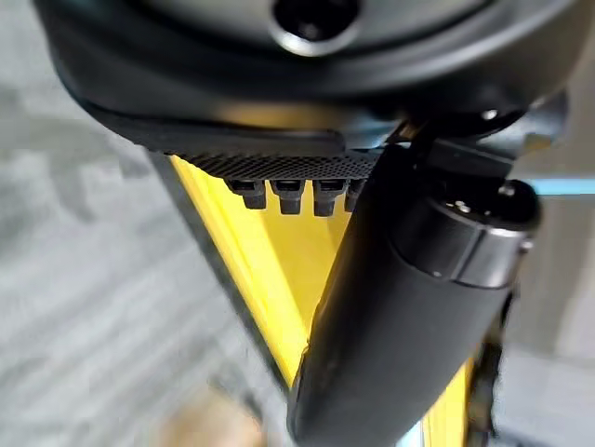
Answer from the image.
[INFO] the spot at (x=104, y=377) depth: 63cm.
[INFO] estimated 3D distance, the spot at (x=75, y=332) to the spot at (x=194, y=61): 74cm.
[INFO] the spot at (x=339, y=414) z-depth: 9cm.
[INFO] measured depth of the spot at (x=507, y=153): 6cm.
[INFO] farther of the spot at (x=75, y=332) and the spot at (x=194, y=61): The spot at (x=75, y=332).
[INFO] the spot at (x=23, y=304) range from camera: 51cm.
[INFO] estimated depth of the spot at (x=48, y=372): 55cm.
